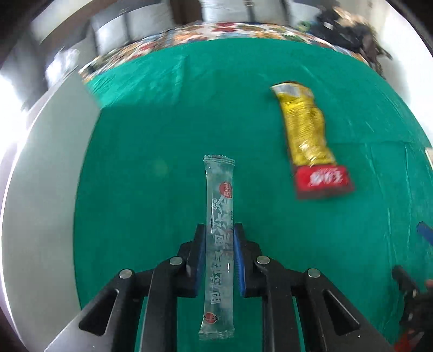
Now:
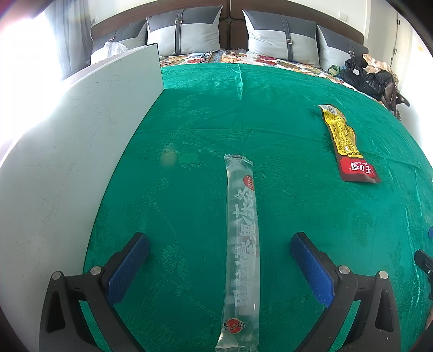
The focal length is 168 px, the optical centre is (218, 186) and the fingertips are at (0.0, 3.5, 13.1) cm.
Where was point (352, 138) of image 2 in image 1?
[318, 131]
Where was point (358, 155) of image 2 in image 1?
[324, 160]
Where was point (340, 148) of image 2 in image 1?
[297, 154]
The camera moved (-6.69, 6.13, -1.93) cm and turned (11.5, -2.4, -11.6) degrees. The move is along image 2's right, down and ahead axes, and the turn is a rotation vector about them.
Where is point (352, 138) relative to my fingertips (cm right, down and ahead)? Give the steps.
In image 1: (318, 131)
Lens distortion: too large to triangulate
Estimated depth ≈ 17.1 cm
Right of the camera ≈ 18.7 cm
Down from the camera ≈ -6.7 cm
From the fingertips = (right, down, depth) - fingertips = (18.7, -6.7, 17.1) - (0.0, 3.5, 13.1) = (18.7, -10.2, 4.0) cm
Between the fingers? no
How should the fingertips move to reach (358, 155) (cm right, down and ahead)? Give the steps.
In image 1: (324, 160)
Lens distortion: too large to triangulate
Estimated depth ≈ 14.9 cm
Right of the camera ≈ 17.3 cm
Down from the camera ≈ -3.8 cm
From the fingertips = (right, down, depth) - fingertips = (17.3, -3.8, 14.9) - (0.0, 3.5, 13.1) = (17.3, -7.3, 1.8) cm
Between the fingers? no
